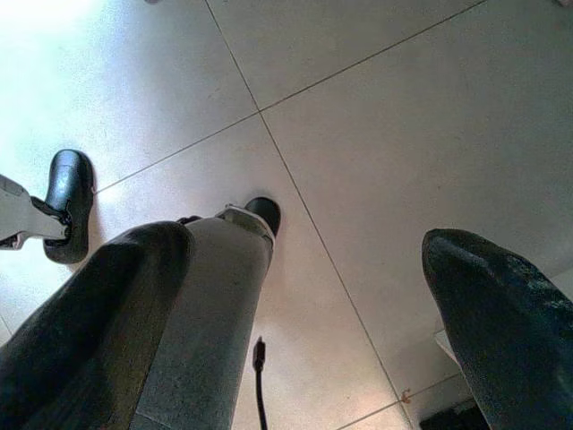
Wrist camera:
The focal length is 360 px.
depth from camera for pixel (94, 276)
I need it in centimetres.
About 6.6 cm.
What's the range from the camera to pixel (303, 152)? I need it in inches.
Around 23.9 in.
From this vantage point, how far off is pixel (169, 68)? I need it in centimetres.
Depth: 59.9 cm.
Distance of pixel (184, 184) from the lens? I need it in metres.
0.612 m from the camera.
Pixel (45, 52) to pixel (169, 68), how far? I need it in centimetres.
Around 20.8 cm.
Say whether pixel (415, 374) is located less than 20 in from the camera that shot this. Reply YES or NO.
NO
